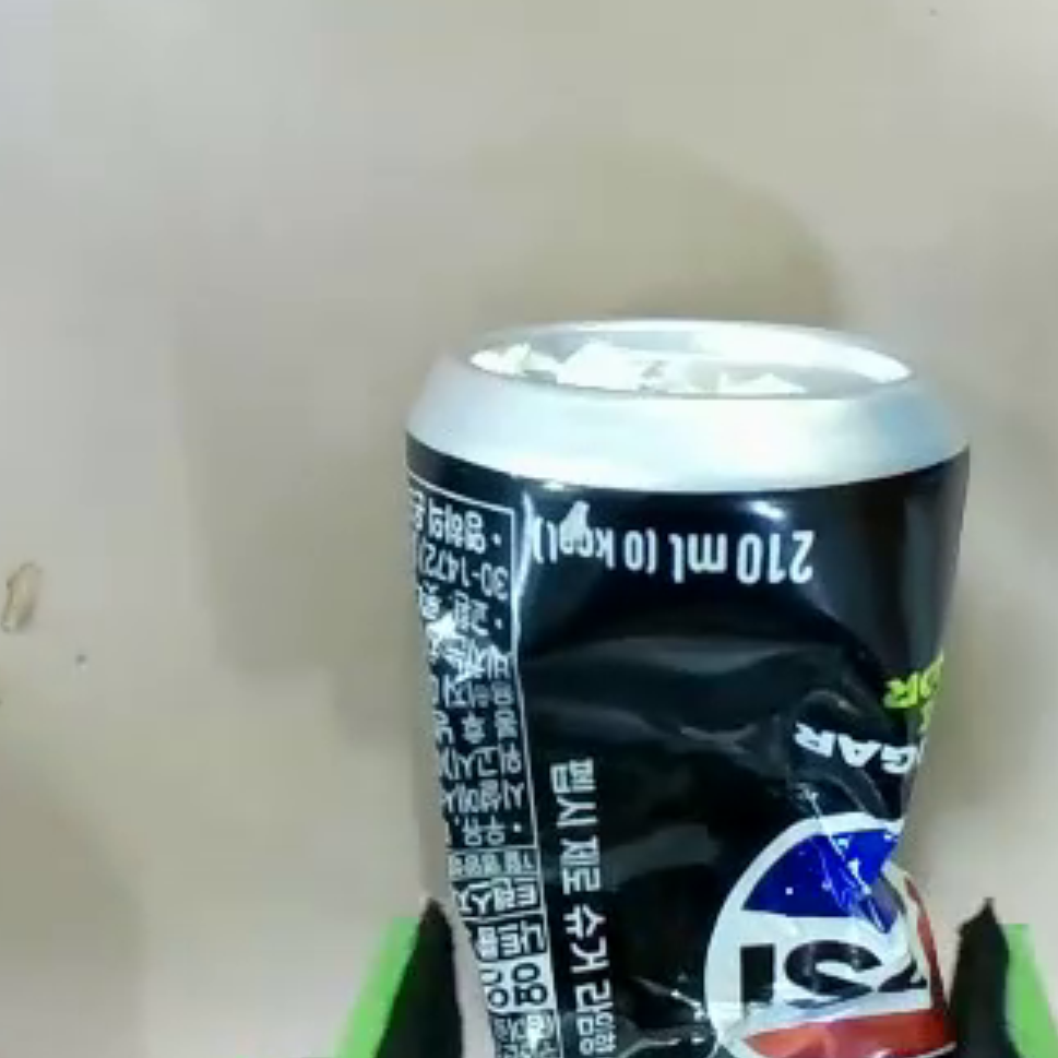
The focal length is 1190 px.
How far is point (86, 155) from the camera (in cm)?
11.3
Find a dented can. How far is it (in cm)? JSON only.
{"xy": [679, 827], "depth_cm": 10.8}
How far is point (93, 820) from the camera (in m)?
0.150
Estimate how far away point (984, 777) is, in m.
0.161
